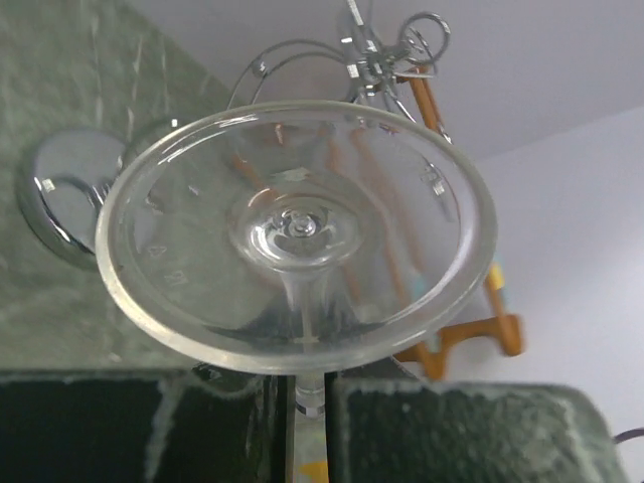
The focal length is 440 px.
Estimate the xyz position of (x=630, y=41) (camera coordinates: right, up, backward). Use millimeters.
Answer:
(508, 329, -694)

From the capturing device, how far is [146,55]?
1.870 feet

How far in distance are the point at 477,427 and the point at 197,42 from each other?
70.7 cm

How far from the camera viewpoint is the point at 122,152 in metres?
0.470

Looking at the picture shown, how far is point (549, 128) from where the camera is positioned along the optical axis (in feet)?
2.891

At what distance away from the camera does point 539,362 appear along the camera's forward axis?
2.594 feet

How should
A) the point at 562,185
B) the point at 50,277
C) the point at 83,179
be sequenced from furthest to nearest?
the point at 562,185 → the point at 83,179 → the point at 50,277

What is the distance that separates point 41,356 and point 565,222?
870 millimetres

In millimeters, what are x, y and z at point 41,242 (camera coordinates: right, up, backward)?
(-248, 0, -389)

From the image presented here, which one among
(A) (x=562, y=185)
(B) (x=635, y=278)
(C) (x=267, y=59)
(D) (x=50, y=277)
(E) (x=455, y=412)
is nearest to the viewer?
(E) (x=455, y=412)

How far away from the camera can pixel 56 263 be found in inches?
15.58

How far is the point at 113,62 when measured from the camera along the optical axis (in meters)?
0.517

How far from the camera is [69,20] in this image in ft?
1.577

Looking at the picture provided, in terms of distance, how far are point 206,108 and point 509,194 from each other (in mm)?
639

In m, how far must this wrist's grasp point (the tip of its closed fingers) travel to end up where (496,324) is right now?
0.646

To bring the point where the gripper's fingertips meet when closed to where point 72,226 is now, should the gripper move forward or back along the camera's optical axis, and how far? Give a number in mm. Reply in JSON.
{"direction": "forward", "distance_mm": 249}

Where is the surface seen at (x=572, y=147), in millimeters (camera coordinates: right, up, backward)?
(517, 194, -876)

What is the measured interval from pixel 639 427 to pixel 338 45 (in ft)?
2.566

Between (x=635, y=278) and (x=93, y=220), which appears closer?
(x=93, y=220)

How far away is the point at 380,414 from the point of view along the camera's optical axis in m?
0.032

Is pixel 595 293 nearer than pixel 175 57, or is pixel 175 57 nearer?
pixel 175 57

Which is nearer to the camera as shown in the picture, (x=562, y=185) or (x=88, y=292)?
(x=88, y=292)

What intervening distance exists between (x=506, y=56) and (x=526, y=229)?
349 mm

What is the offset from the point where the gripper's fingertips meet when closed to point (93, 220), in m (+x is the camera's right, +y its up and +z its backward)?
(-0.217, 0.038, -0.270)

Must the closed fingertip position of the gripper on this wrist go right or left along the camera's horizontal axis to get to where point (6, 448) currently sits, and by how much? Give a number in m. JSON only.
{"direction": "left", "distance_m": 0.021}

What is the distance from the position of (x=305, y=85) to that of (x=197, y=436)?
74.9cm

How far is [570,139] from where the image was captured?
0.883 metres
